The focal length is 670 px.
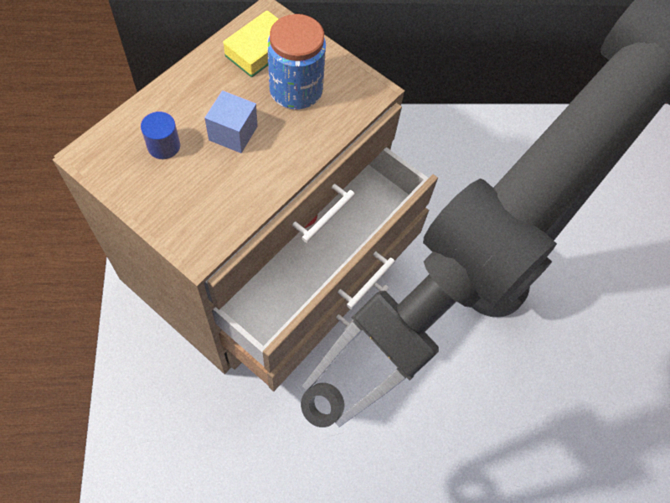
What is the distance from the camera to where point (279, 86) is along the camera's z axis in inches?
39.38

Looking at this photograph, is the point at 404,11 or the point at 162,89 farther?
the point at 404,11

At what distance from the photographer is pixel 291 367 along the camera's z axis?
1149 mm

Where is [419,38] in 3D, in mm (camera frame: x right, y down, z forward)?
(203, -512, 1622)

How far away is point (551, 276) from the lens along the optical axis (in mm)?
1423

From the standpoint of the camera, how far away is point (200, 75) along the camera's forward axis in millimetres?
1060

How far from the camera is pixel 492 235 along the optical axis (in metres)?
0.757

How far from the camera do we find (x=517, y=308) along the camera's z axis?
135.9cm

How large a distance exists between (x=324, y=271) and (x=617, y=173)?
810mm

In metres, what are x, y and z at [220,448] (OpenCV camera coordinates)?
(-0.209, 0.359, 1.227)

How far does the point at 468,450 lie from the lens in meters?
1.252

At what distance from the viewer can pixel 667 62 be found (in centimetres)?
78.8

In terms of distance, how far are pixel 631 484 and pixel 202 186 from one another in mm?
947

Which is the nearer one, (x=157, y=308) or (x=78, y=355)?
(x=157, y=308)

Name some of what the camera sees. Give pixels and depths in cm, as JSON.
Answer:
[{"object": "jar", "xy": [296, 61], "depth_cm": 94.7}, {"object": "block", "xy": [231, 121], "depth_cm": 95.8}, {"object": "cylinder", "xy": [160, 135], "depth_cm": 94.4}]

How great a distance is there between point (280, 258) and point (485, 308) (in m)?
0.450

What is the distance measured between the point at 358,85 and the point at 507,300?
0.555 m

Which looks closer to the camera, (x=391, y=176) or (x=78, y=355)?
(x=391, y=176)
